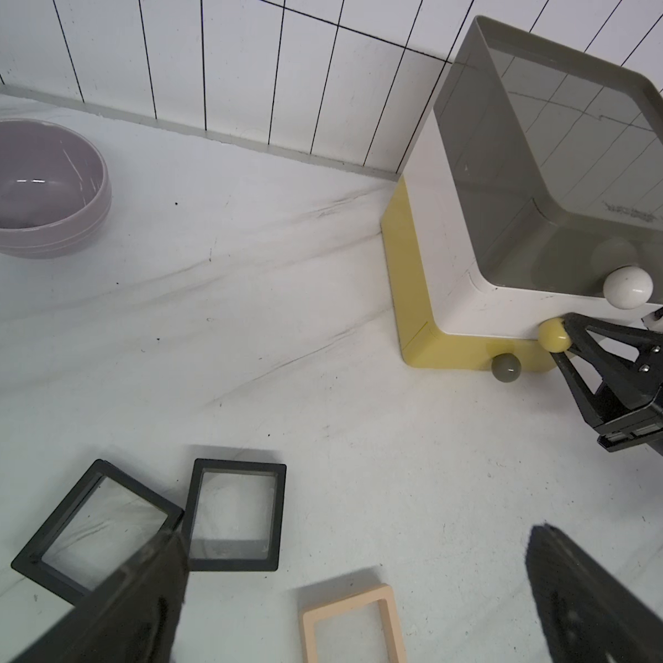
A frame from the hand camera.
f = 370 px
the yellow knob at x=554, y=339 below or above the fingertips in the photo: above
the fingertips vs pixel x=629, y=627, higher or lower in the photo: higher
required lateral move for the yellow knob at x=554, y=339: right
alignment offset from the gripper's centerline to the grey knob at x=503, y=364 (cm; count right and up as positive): (15.8, -10.7)
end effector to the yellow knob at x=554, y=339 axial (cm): 21.3
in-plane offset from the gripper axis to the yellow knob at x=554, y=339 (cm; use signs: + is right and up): (17.5, -5.7)
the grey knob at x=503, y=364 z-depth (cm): 37.2
